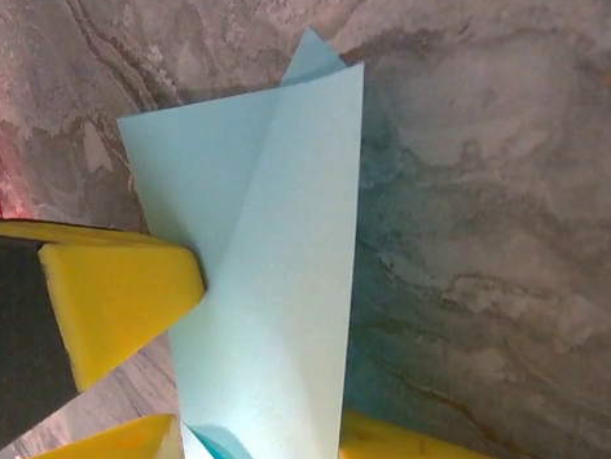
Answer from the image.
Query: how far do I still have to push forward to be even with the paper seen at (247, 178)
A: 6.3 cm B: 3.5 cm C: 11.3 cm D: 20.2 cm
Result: B: 3.5 cm
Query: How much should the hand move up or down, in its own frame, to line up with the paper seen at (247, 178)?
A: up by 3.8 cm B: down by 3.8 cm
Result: A: up by 3.8 cm
